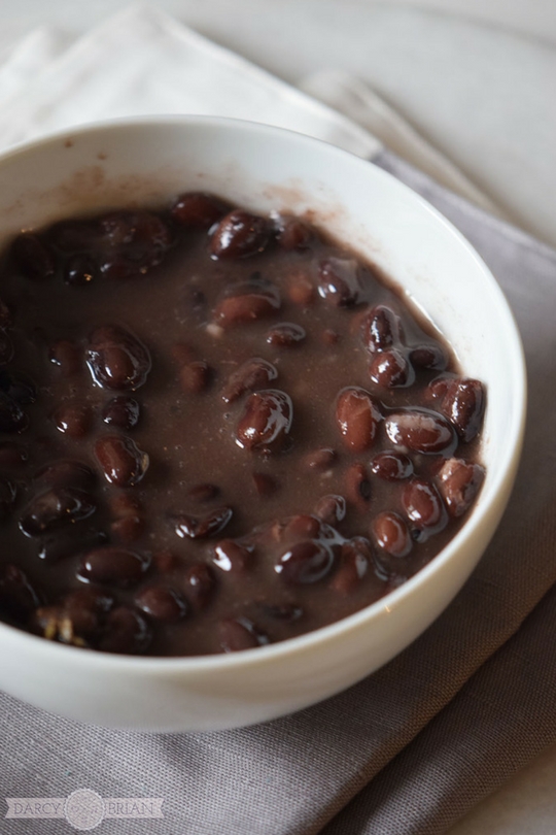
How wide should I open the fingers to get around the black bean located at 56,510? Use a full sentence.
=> The true width of the black bean located at 56,510 is 7 mm.
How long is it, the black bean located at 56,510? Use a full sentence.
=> The overall length of the black bean located at 56,510 works out to 15 mm.
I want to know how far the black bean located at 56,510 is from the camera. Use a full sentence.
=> The image puts the black bean located at 56,510 at a depth of 288 mm.
